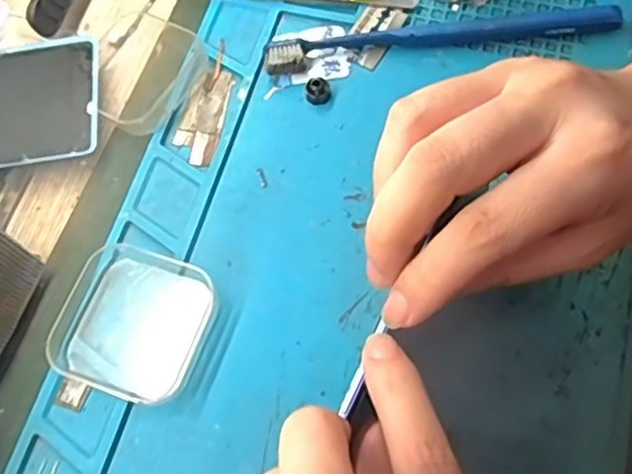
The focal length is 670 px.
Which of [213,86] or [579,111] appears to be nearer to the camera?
[579,111]

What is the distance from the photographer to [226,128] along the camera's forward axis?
1.130ft

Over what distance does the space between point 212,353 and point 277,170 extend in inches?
3.75

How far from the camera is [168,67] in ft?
1.188

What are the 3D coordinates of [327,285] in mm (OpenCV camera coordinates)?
(5, 23, 313)

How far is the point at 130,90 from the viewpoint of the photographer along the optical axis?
36.5 cm

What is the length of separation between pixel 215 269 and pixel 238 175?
0.050 m

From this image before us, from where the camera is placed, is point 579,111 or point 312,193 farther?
point 312,193

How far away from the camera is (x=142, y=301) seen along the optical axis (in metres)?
0.317

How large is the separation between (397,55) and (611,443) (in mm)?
213

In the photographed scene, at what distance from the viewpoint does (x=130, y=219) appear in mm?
330

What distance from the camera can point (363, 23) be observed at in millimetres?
360

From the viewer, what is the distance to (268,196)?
33.2 cm

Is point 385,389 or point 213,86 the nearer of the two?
point 385,389

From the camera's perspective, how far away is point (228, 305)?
1.032ft

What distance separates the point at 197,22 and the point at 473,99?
0.218 m

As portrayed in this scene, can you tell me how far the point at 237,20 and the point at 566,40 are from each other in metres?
0.179

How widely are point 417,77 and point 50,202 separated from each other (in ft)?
0.661

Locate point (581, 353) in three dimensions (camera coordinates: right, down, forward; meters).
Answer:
(0.116, 0.051, 0.291)

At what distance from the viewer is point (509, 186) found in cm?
19.9

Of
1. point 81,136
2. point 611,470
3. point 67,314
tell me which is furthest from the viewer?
point 81,136

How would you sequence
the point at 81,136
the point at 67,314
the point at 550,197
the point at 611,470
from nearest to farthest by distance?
the point at 550,197 → the point at 611,470 → the point at 67,314 → the point at 81,136

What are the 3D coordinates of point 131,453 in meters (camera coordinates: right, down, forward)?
(-0.079, 0.093, 0.293)
